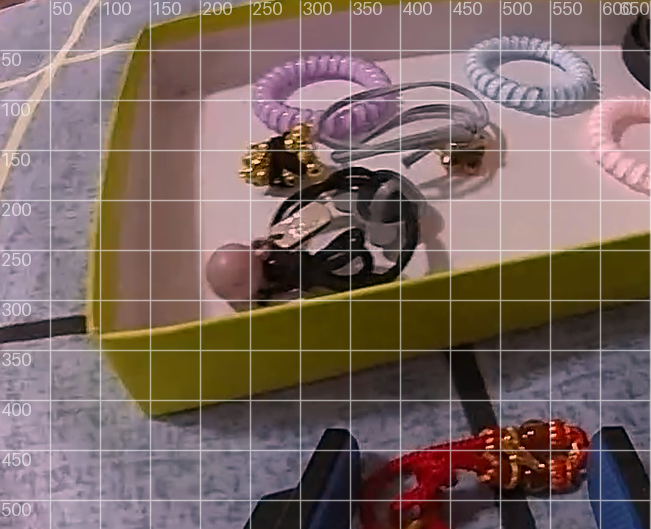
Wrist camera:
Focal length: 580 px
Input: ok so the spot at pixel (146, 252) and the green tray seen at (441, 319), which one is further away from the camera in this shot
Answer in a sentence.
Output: My answer is the spot at pixel (146, 252).
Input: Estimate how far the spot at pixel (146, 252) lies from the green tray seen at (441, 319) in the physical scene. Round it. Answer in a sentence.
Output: It comes to 9 cm.
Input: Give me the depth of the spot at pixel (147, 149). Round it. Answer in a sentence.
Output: Its depth is about 19 cm.
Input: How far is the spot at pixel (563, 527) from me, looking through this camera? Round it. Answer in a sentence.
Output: I'd say 11 cm.
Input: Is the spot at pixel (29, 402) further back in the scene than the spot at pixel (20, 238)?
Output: No
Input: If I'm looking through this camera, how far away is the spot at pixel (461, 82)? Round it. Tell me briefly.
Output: Estimated at 22 cm.
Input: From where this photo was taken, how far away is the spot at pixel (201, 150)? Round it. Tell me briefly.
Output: Roughly 20 cm from the viewpoint.
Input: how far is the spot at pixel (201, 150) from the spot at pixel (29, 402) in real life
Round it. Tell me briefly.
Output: Somewhere around 10 cm.
